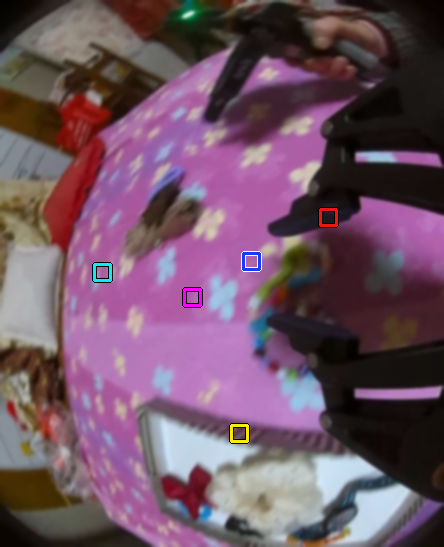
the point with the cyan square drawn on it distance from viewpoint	14 inches.
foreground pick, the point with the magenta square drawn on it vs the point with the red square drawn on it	The point with the red square drawn on it.
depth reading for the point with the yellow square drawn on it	6 inches.
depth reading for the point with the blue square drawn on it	8 inches.
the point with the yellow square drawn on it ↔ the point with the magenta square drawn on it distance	6 inches.
